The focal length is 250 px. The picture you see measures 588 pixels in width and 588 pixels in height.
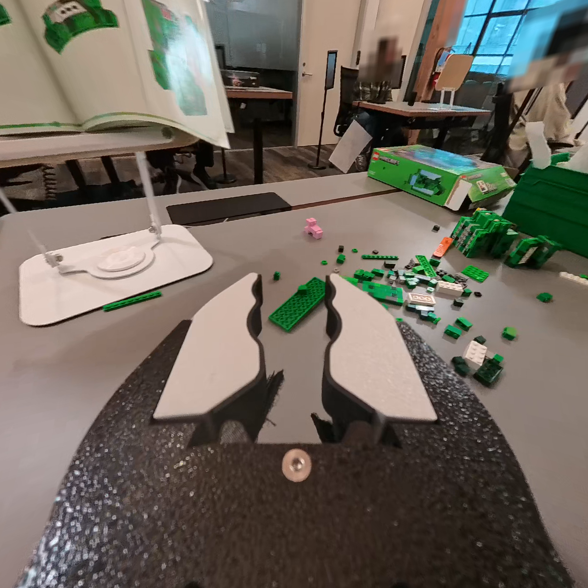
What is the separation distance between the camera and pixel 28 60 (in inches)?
8.42

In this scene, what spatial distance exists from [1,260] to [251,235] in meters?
0.366

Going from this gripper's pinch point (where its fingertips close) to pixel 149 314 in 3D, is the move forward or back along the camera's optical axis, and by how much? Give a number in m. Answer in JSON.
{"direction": "forward", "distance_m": 0.157}

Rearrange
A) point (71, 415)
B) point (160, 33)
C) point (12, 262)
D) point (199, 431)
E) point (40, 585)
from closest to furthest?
1. point (40, 585)
2. point (199, 431)
3. point (71, 415)
4. point (160, 33)
5. point (12, 262)

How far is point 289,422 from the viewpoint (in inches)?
8.61

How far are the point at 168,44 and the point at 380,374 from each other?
0.372 metres

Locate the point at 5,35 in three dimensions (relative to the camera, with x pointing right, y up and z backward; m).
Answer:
(-0.236, 0.212, -0.202)

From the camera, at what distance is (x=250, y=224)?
49.1 cm

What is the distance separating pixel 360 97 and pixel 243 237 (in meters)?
3.214

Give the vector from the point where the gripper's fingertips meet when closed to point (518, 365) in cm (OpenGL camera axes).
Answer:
(25.4, -9.0, -13.5)

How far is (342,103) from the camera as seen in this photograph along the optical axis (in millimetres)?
2940

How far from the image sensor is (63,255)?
368mm

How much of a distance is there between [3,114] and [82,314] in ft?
0.644

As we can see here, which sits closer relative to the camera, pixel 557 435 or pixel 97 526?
pixel 97 526

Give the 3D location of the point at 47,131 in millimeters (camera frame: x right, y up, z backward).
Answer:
(-230, 151, -230)

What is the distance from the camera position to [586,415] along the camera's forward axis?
0.787 ft

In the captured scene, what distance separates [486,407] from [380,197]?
0.541 meters

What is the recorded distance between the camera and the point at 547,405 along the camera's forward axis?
9.65 inches

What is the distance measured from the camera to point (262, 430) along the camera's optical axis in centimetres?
21.3

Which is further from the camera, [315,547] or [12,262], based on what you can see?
[12,262]

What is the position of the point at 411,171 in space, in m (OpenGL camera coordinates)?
(0.311, 0.322, -0.651)

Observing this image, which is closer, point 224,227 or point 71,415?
point 71,415

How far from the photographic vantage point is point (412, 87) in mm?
4177

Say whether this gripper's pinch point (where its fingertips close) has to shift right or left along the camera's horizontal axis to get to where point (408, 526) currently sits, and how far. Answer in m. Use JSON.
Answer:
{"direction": "right", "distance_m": 0.019}

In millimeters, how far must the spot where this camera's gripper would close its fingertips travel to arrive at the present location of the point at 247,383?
83

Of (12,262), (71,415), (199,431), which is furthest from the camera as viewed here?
(12,262)

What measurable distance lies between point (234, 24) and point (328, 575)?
4.318 m
